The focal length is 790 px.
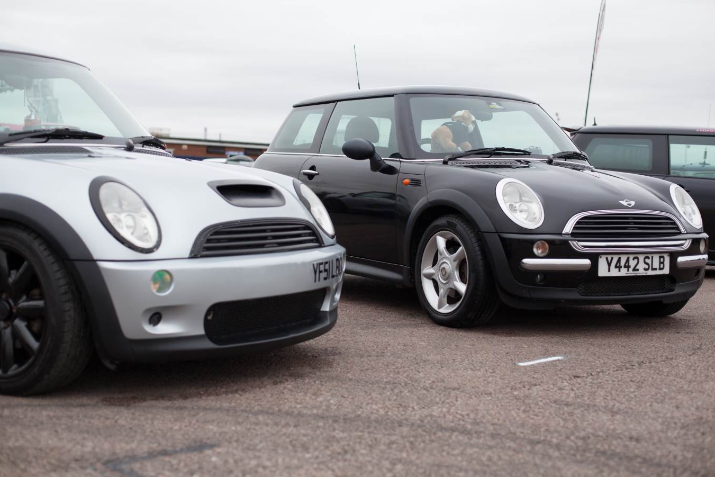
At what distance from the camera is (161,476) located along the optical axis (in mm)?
2464

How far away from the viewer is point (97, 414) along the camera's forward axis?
3.08m

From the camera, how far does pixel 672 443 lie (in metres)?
2.86

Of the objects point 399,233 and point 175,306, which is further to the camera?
point 399,233

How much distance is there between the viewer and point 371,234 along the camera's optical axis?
5.80 meters

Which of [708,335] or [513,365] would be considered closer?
[513,365]

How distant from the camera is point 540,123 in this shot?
6314 millimetres

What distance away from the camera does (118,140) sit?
4.37 m

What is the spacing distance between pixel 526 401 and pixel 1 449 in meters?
2.04

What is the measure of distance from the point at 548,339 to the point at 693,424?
1668 mm

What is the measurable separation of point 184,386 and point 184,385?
1.0 inches

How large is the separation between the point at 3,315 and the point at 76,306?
0.36 meters

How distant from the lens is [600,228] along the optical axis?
4.78 m

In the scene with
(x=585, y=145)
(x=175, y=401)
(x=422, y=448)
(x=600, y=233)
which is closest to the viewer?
(x=422, y=448)

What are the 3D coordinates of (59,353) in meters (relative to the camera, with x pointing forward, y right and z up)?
(3.17, -1.19, -0.46)

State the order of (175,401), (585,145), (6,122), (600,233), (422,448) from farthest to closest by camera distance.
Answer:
(585,145) > (600,233) > (6,122) > (175,401) > (422,448)

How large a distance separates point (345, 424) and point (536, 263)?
206 cm

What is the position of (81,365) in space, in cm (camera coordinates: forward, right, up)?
(327, -114, -52)

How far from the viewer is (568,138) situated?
21.0 feet

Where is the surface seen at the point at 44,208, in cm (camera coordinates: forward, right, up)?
(321, -126, 12)

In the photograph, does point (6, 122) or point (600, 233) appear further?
point (600, 233)

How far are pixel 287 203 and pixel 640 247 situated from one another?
231cm

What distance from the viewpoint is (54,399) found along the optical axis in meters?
3.24
